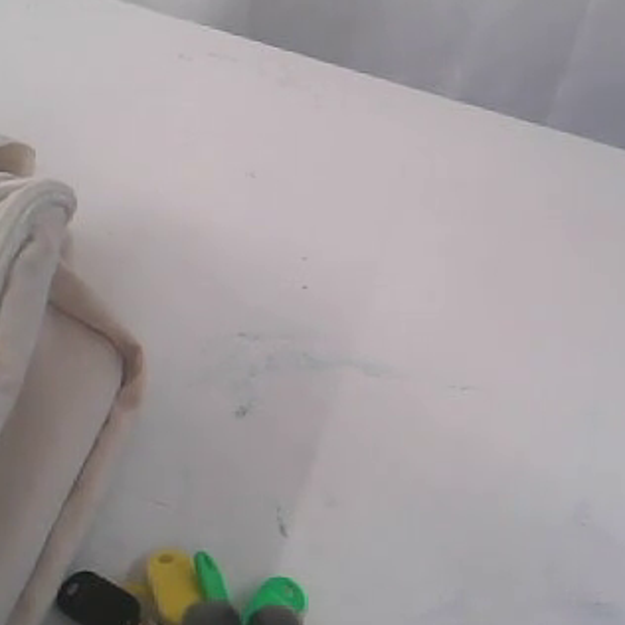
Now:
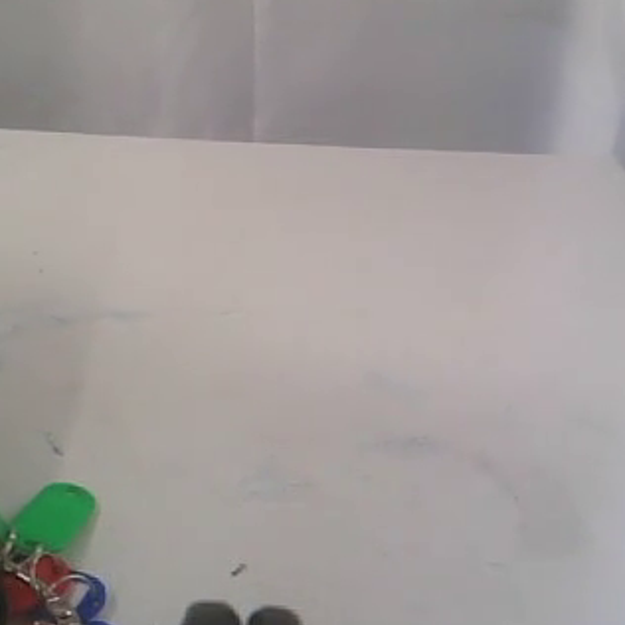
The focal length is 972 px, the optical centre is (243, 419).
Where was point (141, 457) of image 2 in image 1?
[352, 561]
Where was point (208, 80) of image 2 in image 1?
[523, 31]
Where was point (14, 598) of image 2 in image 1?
out of view
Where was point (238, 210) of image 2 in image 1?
[508, 236]
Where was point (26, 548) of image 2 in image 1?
out of view
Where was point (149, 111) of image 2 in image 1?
[451, 47]
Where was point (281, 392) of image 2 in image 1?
[491, 512]
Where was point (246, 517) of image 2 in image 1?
out of view
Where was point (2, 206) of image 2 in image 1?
[282, 178]
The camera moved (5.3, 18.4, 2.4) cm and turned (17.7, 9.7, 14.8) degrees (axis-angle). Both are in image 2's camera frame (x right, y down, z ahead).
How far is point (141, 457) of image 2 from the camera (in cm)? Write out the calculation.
Match in image 1: (352, 561)
Lens distortion: small
Corrected for the turn = (352, 561) rotated by (-17.7, -9.7, -14.8) degrees = (267, 873)
Parallax in y = 873 − 457 = 416 px
Pixels from centre = 873 − 419 = 454 px
Depth = (focal length × move down − pixels from centre × move ahead) / parallax = (972 × 18.4 − 454 × 2.4) / 416 = (17884.8 − 1089.6) / 416 = 16795.2 / 416 = 40.4 cm
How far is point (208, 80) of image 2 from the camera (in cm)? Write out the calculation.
Match in image 1: (523, 31)
Lens distortion: small
Corrected for the turn = (523, 31) rotated by (-17.7, -9.7, -14.8) degrees = (278, 321)
Parallax in y = 321 − 80 = 241 px
Pixels from centre = 321 − 419 = -98 px
Depth = (focal length × move down − pixels from centre × move ahead) / parallax = (972 × 18.4 − (-98) × 2.4) / 241 = (17884.8 − (-235.2)) / 241 = 18120 / 241 = 75.2 cm
